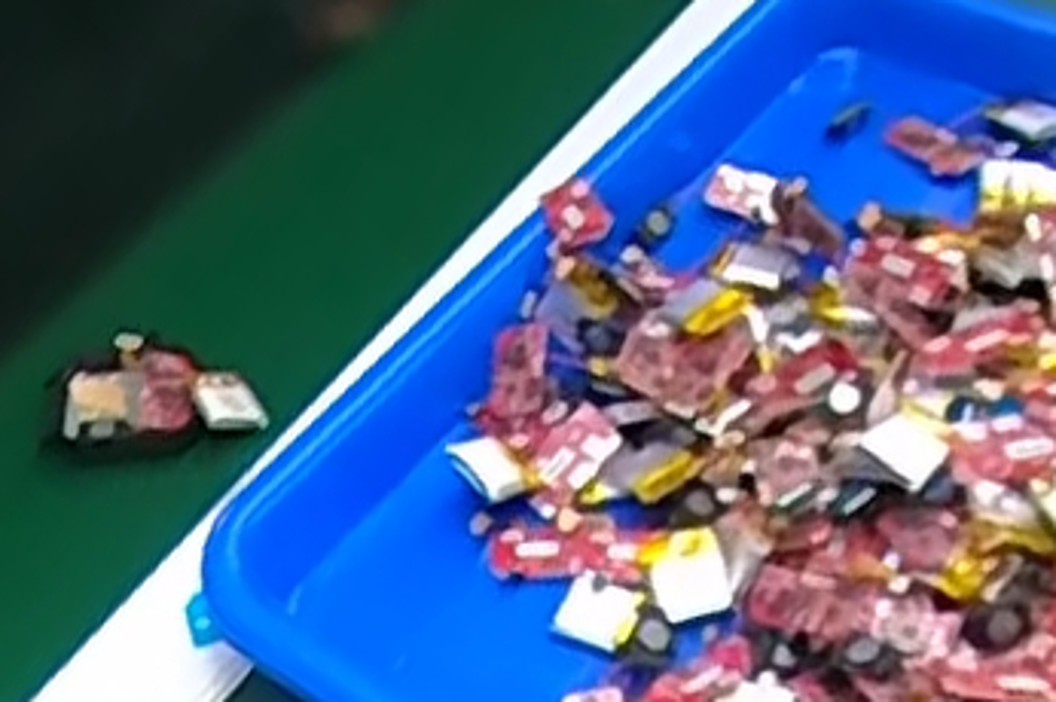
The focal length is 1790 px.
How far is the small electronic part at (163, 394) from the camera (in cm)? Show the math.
Opposite edges: (57, 429), (269, 417)
Physical size ≈ 6.3 cm
Size in the image = √((269 − 57)² + (429 − 417)²) = 212 px
Distance from the camera = focal length × physical size / size in the image = 1790 × 6.3 / 212 = 53.2 cm
